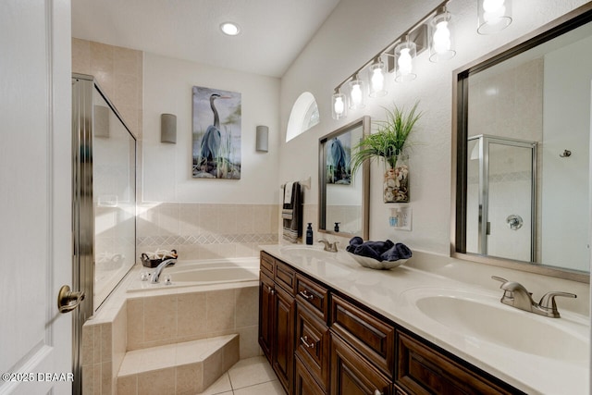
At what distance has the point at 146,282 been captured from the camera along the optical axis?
2287mm

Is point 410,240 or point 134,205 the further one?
point 134,205

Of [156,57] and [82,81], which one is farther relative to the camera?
[156,57]

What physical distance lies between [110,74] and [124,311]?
2426 millimetres

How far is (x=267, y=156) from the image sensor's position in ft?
11.5

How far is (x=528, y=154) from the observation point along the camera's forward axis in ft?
3.12

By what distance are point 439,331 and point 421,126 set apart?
40.5 inches

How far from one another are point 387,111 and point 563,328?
127cm

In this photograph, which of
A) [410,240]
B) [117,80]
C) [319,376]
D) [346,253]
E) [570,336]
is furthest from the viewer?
[117,80]

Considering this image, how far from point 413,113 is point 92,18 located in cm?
291

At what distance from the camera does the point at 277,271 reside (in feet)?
5.98

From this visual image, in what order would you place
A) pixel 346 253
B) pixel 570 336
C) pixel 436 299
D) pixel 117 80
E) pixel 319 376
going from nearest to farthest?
1. pixel 570 336
2. pixel 436 299
3. pixel 319 376
4. pixel 346 253
5. pixel 117 80

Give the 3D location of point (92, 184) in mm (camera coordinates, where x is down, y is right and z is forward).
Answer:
(-74, -1163, 1562)

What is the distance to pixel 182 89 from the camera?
3133mm

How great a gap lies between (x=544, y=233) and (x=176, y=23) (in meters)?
3.00

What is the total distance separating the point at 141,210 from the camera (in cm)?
297

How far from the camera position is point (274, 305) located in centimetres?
186

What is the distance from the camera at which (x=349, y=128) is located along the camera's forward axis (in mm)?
1979

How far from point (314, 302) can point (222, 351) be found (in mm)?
1172

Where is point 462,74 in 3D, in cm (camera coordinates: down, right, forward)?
(-53, 72, 118)

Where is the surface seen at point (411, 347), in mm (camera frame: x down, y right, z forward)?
(406, 312, 740)

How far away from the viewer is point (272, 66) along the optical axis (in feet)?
10.6
